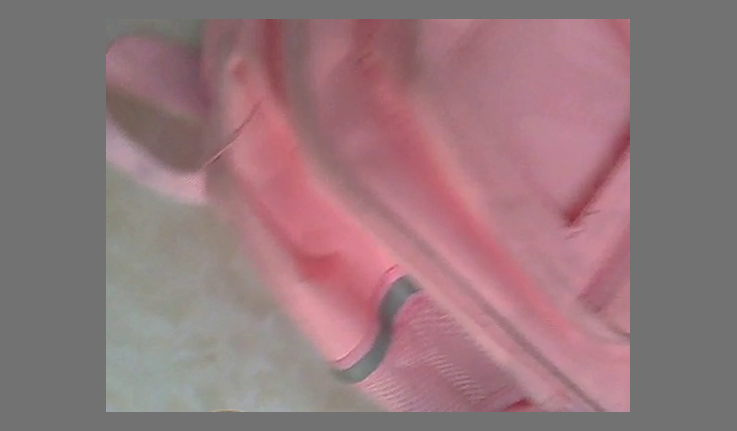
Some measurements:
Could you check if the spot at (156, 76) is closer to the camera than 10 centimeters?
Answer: no
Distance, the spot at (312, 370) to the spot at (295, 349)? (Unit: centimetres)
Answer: It's about 1.5 centimeters.
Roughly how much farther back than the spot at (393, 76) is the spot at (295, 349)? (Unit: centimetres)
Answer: That's about 10.9 centimeters.
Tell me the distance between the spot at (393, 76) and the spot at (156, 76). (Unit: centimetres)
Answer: My estimate is 12.4 centimeters.
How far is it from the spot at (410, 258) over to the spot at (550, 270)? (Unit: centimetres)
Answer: My estimate is 5.3 centimeters.
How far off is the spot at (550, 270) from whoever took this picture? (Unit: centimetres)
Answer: Close to 18.6 centimeters.
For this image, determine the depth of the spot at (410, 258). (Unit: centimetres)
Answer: Maybe 17.3 centimeters.
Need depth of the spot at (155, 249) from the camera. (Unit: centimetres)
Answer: Around 23.3 centimeters.
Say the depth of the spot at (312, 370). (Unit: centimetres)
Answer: The camera is 26.6 centimeters from the spot at (312, 370).
